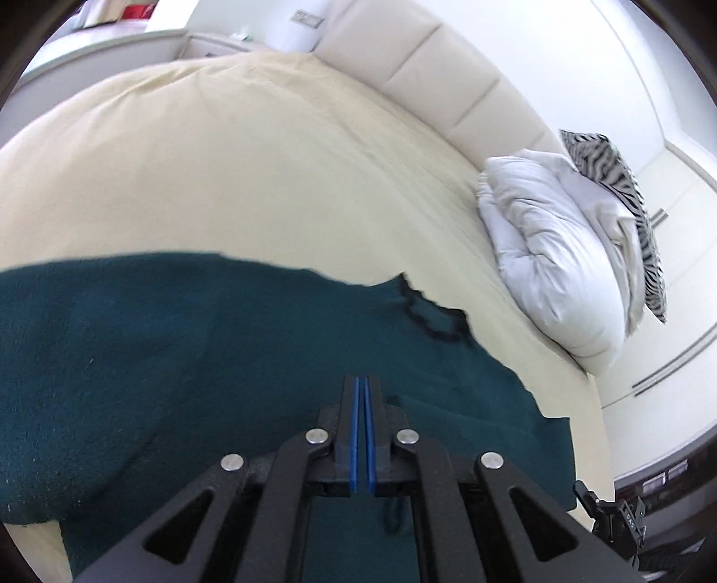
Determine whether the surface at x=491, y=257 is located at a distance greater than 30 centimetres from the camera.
yes
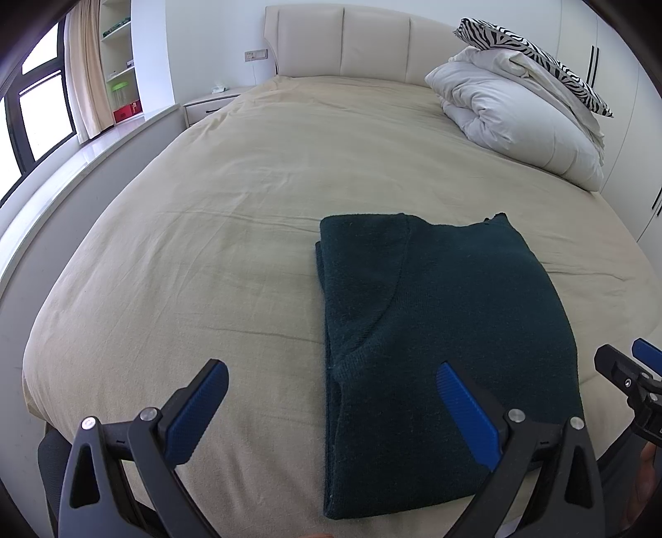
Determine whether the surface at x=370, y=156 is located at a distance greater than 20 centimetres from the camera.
yes
